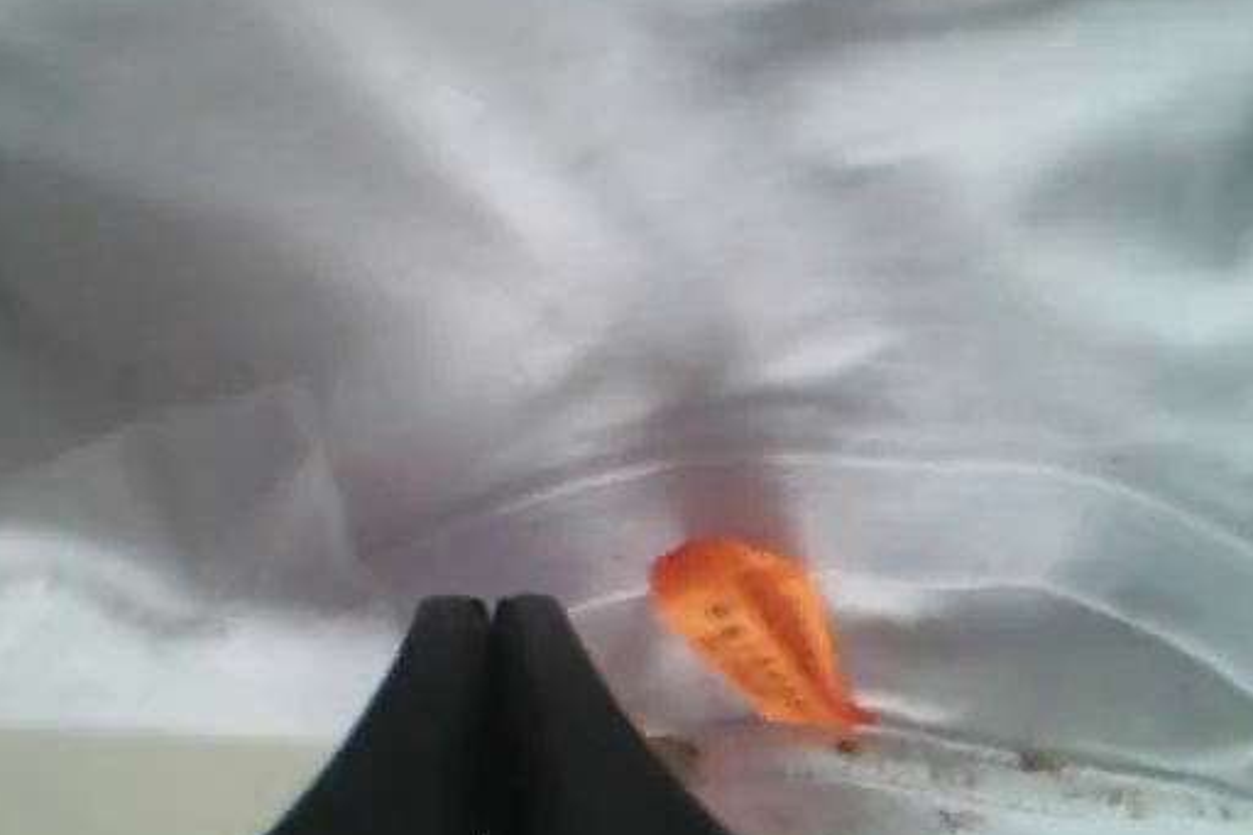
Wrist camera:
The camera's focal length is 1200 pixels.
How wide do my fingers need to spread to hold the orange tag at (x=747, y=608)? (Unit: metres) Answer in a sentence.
In reality, the orange tag at (x=747, y=608) is 0.018 metres wide.

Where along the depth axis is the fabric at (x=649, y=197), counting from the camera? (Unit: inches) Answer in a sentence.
From the viewpoint of this photo, the fabric at (x=649, y=197) is 6.7 inches away.

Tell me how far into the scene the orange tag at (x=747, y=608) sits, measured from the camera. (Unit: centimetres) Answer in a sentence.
Relative to the camera, the orange tag at (x=747, y=608) sits at a depth of 16.3 centimetres.

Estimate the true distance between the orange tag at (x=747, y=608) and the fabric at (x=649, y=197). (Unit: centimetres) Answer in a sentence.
The orange tag at (x=747, y=608) and the fabric at (x=649, y=197) are 5.8 centimetres apart.

